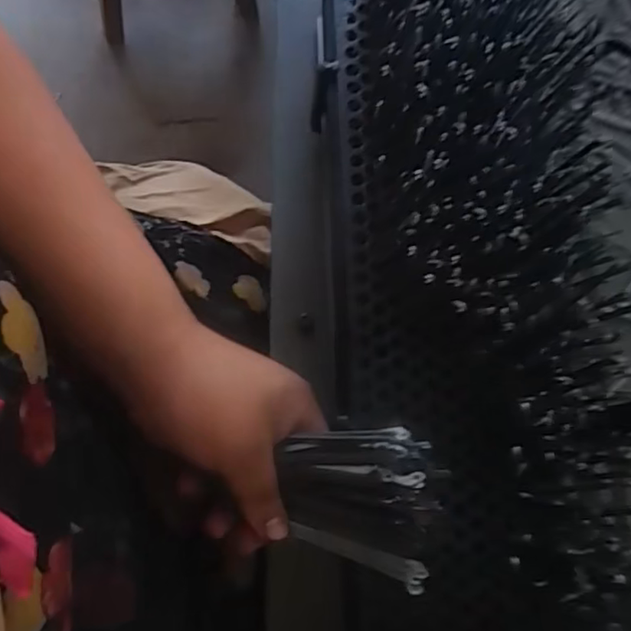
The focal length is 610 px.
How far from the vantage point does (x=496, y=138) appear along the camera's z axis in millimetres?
316

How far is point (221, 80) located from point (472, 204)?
812 millimetres

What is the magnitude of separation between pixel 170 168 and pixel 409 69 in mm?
293

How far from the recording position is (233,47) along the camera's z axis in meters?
0.990

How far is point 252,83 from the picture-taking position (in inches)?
39.92

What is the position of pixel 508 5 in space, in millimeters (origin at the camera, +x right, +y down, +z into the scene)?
(100, -162, 338)

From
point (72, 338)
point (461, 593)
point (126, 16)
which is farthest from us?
point (126, 16)

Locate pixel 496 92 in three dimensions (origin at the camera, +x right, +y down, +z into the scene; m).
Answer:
(0.091, -0.113, 0.323)

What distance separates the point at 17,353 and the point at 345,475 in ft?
0.515

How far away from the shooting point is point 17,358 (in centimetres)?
25.0

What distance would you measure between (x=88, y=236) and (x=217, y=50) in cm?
80.5

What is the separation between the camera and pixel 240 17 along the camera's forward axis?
972mm

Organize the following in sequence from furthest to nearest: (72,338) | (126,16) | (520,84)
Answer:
(126,16)
(520,84)
(72,338)

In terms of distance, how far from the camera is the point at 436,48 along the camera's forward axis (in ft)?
1.081

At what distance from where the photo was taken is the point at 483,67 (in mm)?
327

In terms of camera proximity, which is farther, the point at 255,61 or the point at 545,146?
the point at 255,61

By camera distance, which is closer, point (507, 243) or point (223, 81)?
point (507, 243)

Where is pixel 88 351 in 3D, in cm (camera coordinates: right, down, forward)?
(-11.1, 1.8, 29.0)

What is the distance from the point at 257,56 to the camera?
3.274 feet

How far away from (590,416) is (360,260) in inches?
5.47

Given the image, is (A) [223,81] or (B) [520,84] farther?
(A) [223,81]

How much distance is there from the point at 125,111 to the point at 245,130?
20.5cm

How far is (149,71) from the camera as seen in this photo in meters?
0.999
